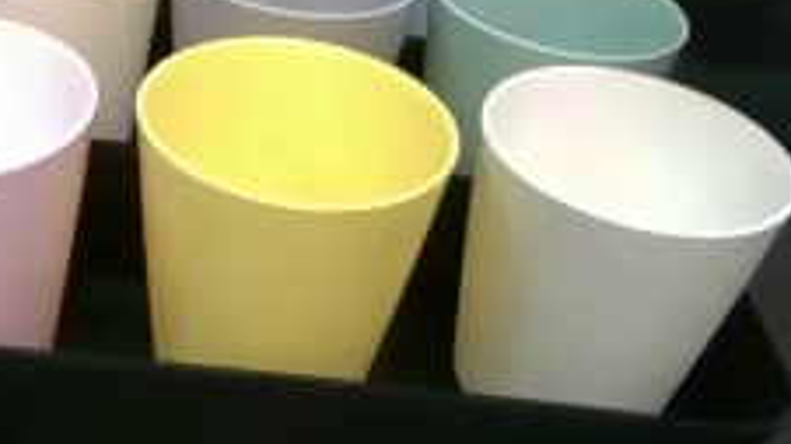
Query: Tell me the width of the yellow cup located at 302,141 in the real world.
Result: 6.5 centimetres
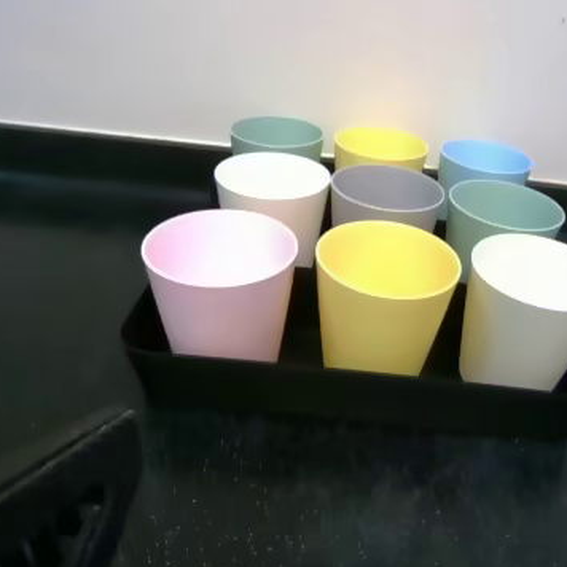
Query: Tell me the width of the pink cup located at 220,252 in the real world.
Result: 6.7 centimetres
